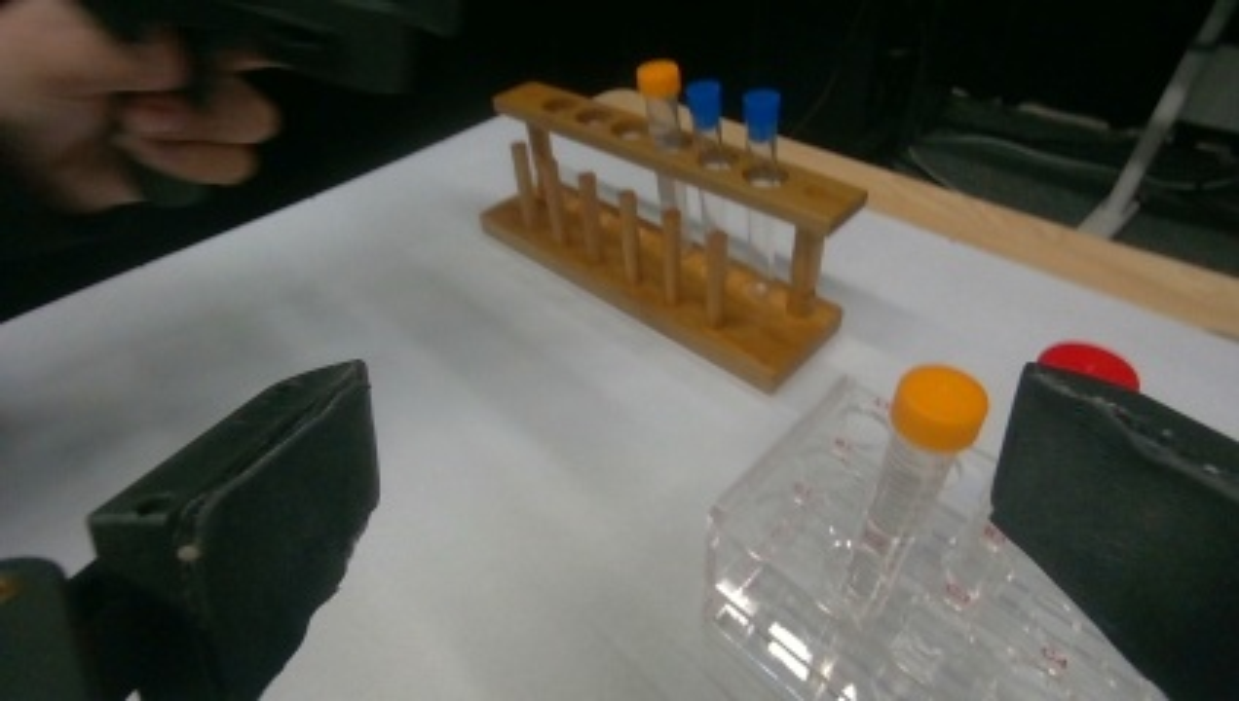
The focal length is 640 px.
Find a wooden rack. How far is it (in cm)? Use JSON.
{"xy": [673, 281], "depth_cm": 33.8}
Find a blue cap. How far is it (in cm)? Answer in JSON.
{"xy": [758, 97], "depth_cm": 29.2}
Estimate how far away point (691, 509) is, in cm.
27.4
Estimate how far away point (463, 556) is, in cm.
26.3
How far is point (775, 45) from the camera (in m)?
1.46
